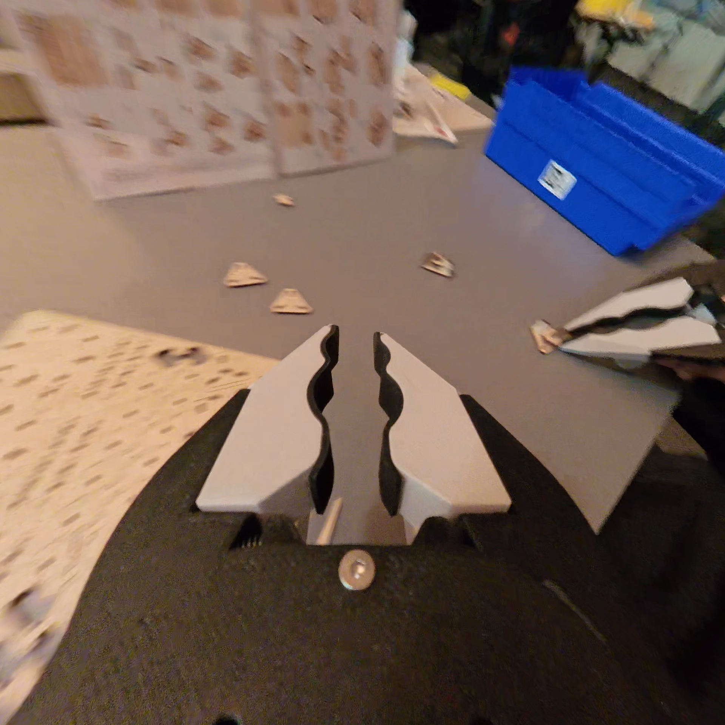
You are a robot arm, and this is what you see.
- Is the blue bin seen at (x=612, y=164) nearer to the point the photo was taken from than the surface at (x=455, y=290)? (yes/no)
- No
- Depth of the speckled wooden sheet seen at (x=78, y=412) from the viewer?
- ~0.178 meters
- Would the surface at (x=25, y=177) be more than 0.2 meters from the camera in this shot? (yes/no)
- Yes
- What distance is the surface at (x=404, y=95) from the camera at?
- ~0.564 meters
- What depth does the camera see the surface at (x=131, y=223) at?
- ~0.266 meters
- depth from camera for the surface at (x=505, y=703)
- ~0.038 meters
